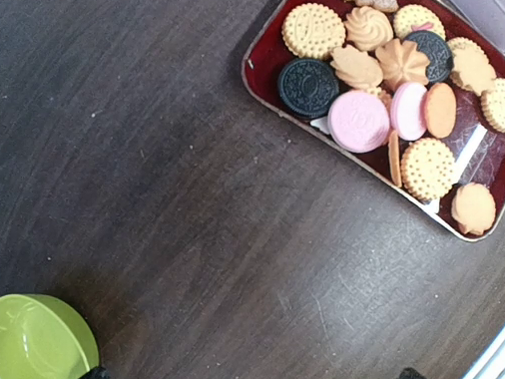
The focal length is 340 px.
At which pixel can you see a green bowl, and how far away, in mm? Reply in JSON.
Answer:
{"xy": [36, 348], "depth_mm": 239}

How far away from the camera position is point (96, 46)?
256 mm

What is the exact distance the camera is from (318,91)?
23.3cm

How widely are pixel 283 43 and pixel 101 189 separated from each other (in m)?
0.185

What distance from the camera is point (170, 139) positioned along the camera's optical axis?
0.830ft

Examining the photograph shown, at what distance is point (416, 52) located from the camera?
0.219m

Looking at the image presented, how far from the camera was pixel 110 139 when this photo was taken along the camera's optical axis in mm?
254

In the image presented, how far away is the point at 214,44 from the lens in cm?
25.3

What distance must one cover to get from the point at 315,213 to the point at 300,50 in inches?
4.88

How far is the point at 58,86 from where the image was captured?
25.7 cm

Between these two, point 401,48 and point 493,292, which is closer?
point 401,48

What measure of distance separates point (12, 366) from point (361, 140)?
350mm

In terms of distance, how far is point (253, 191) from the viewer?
251 millimetres

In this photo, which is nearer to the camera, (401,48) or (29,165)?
(401,48)

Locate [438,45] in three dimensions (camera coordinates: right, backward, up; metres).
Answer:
(0.145, -0.221, 0.116)

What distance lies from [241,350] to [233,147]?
0.162 m

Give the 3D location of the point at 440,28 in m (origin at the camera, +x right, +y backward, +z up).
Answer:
(0.160, -0.236, 0.141)
